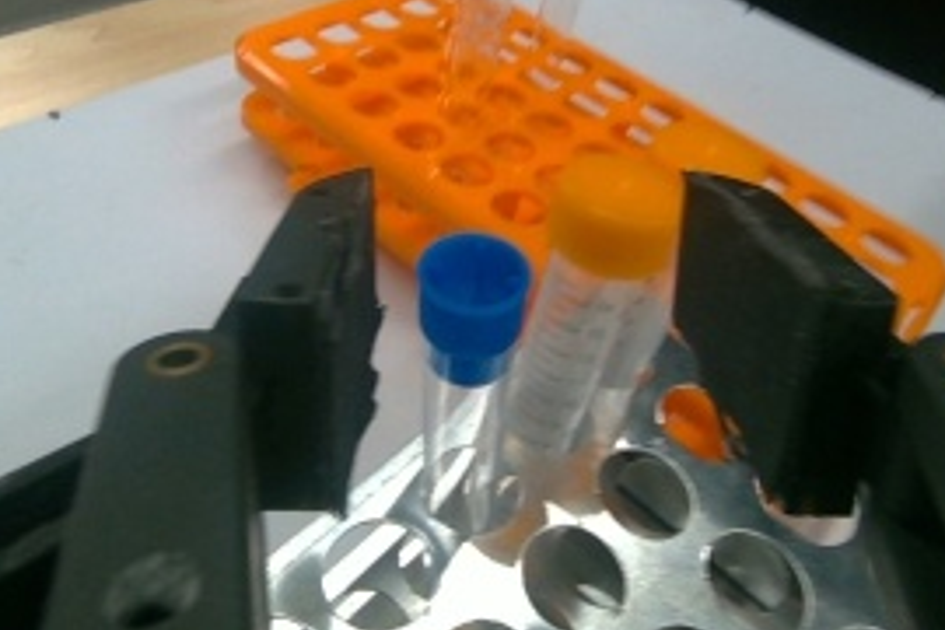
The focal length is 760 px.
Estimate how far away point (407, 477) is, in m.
0.139
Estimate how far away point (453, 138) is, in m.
0.259
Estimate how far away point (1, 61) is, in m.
0.369
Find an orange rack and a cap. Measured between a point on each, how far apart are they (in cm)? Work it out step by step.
Orange rack: pixel (341, 64), depth ≈ 28.4 cm
Cap: pixel (617, 197), depth ≈ 11.8 cm
Difference in the image plane ≈ 8.6 cm
Depth difference = 28.4 - 11.8 = 16.6 cm
Total distance = sqrt(difference in the image plane^2 + depth difference^2) = sqrt(8.6^2 + 16.6^2) = 18.7 cm
